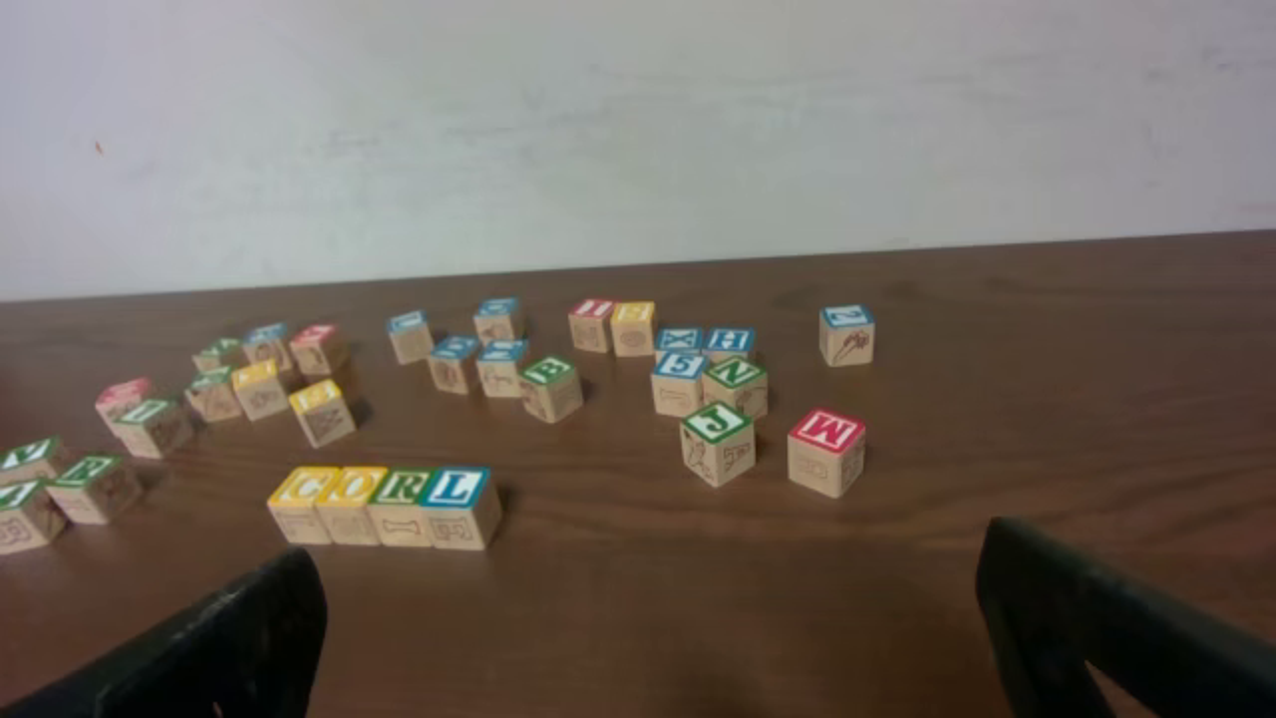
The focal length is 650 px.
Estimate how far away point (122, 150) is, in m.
0.669
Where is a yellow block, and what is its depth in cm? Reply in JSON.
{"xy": [312, 479], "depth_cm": 35.9}
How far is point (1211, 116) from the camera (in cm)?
49.3
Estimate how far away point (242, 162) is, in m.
0.652
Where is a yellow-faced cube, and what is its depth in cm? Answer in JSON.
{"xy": [343, 501], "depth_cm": 33.9}
